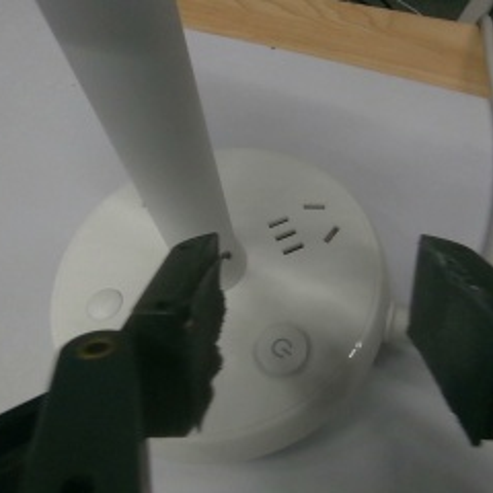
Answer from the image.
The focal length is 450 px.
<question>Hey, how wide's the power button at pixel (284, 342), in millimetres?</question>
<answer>Roughly 16 millimetres</answer>
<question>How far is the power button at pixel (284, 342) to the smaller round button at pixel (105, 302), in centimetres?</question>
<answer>Roughly 6.3 centimetres</answer>
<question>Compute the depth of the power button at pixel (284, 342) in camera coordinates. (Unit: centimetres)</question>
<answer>Roughly 13.7 centimetres</answer>
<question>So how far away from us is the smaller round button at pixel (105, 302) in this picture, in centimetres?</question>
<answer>Roughly 15.1 centimetres</answer>
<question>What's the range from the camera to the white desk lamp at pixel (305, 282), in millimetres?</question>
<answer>Roughly 148 millimetres</answer>
